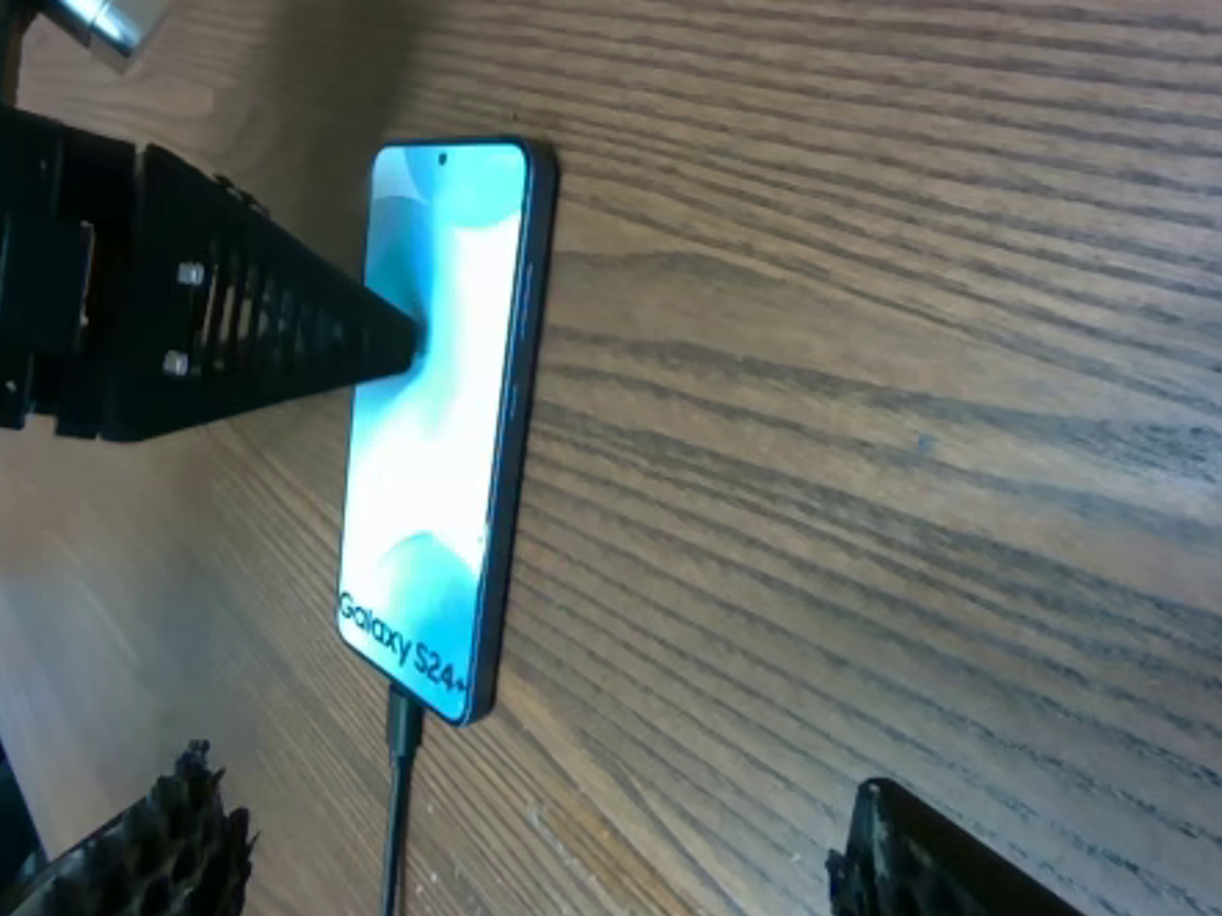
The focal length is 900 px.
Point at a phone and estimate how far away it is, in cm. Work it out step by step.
Pixel: (464, 191)
Edges: (420, 698), (468, 140)
Apparent size = √((468 - 420)² + (698 - 140)²) = 560 px
Physical size ≈ 15.5 cm
Distance from the camera = focal length × physical size / apparent size = 900 × 15.5 / 560 = 24.9 cm
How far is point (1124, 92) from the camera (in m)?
0.132
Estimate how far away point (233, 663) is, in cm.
37.9
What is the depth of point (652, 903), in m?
0.212
